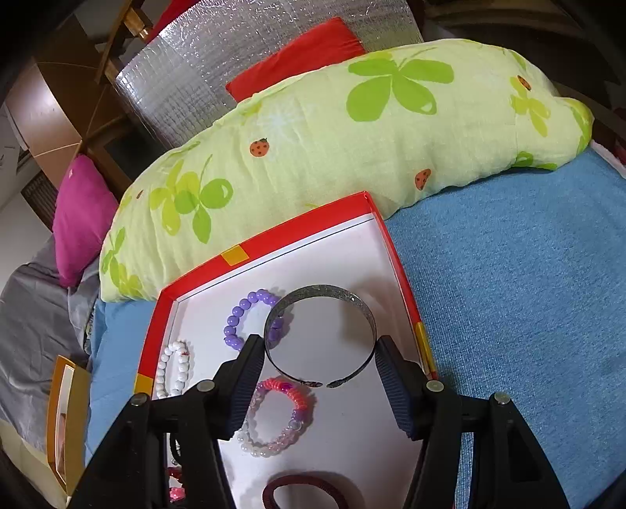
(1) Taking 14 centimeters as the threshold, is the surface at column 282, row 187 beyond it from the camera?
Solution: Yes.
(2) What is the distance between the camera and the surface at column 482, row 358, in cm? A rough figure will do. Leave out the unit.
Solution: 11
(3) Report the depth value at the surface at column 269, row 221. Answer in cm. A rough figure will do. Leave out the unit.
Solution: 22
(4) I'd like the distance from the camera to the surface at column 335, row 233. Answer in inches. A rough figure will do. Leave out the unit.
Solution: 8
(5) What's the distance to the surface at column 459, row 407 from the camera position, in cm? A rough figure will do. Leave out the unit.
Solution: 6
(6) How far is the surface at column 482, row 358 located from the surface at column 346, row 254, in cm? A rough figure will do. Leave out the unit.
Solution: 12
